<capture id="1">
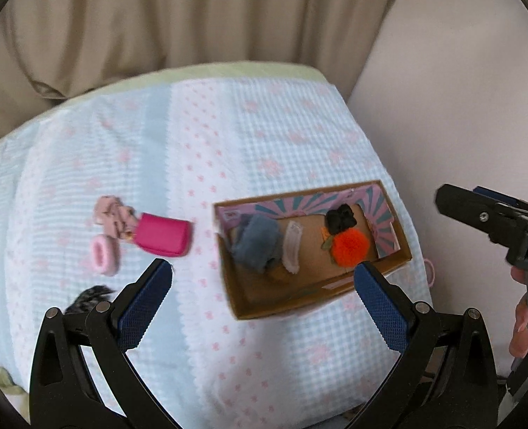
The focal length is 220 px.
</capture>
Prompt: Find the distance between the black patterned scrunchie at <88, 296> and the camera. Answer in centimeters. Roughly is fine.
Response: 28 cm

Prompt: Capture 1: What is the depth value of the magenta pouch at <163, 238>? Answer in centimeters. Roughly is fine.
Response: 33 cm

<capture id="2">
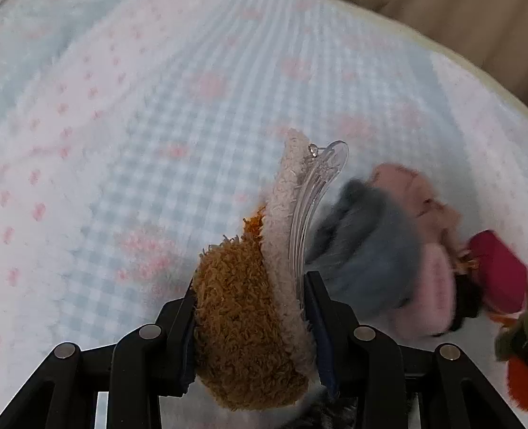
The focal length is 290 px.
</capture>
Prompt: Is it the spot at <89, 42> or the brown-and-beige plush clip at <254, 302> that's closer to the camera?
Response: the brown-and-beige plush clip at <254, 302>

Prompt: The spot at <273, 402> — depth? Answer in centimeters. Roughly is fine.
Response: 8 cm

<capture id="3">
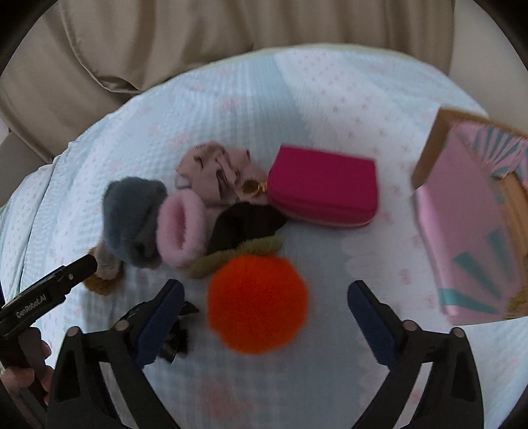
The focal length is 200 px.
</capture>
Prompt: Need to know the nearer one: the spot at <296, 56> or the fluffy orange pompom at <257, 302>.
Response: the fluffy orange pompom at <257, 302>

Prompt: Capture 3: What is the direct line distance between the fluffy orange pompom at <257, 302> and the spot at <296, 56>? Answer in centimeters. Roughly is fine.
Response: 52 cm

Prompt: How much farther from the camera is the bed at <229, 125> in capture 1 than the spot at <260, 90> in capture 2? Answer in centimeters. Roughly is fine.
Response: 20 cm

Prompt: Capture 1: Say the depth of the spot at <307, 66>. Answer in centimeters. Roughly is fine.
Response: 65 cm

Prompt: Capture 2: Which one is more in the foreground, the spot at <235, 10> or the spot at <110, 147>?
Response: the spot at <110, 147>

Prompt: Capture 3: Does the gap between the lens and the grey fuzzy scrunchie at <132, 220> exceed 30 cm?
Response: no

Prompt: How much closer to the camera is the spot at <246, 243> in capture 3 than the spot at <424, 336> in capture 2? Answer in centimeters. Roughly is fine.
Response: 5 cm

